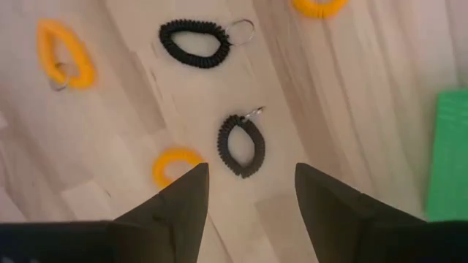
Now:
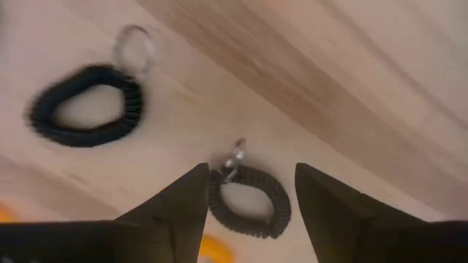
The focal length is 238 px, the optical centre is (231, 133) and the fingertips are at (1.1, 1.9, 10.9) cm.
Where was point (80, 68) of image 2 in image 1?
[206, 21]
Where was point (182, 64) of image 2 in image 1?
[258, 54]
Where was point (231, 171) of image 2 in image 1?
[244, 118]
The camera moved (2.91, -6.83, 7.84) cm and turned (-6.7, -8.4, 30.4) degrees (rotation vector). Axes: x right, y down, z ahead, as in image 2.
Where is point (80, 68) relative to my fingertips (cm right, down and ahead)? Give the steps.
Same point in image 1: (206, 21)
Lens distortion: small
Without the rotation = (206, 21) rotated by (6.7, 8.4, -30.4) degrees = (176, 10)
Disparity in x = 176 - 80 = 96 px
Pixels from centre = 176 - 231 = -55 px
Depth = (focal length * move right - pixels from centre * move ahead) / disparity = (238 * 2.91 - (-55) * 7.84) / 96 = (692.58 - (-431.2)) / 96 = 1123.78 / 96 = 11.7 cm
Right of the camera = (x - centre x) * depth / focal length = (80 - 231) * 11.7 / 238 = -7.4 cm
Down from the camera = (y - centre y) * depth / focal length = (68 - 133) * 11.7 / 238 = -3.2 cm
From the fingertips = (right, down, depth) - fingertips = (-7.4, -3.2, 11.7) - (1.1, 1.9, 10.9) = (-8.5, -5.1, 0.8) cm
Is that point where the fingertips would close? no
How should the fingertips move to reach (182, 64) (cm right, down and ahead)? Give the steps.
Same point in image 1: (258, 54)
Lens distortion: small
Without the rotation = (258, 54) rotated by (6.7, 8.4, -30.4) degrees = (240, 9)
Disparity in x = 240 - 182 = 58 px
Pixels from centre = 240 - 231 = 9 px
Depth = (focal length * move right - pixels from centre * move ahead) / disparity = (238 * 2.91 - 9 * 7.84) / 58 = (692.58 - 70.56) / 58 = 622.02 / 58 = 10.7 cm
Right of the camera = (x - centre x) * depth / focal length = (182 - 231) * 10.7 / 238 = -2.2 cm
Down from the camera = (y - centre y) * depth / focal length = (64 - 133) * 10.7 / 238 = -3.1 cm
From the fingertips = (right, down, depth) - fingertips = (-2.2, -3.1, 10.7) - (1.1, 1.9, 10.9) = (-3.3, -5.0, -0.2) cm
Is that point where the fingertips would close? no
